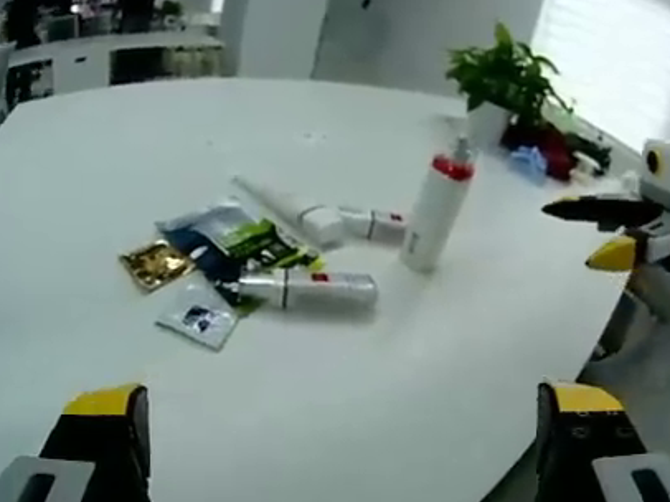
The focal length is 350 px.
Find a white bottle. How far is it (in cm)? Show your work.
Pixel: (448, 184)
Endpoints: (419, 195), (458, 211)
Size in pixels = √((458 − 419)² + (211 − 195)²) = 42 px
Physical size ≈ 4.3 cm
Depth = focal length × physical size / size in pixels = 350 × 4.3 / 42 = 35.8 cm
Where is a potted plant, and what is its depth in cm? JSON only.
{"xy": [505, 85], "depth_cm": 81.7}
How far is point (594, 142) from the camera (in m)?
1.22
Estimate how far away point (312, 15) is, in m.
2.53
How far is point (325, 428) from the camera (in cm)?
22.0
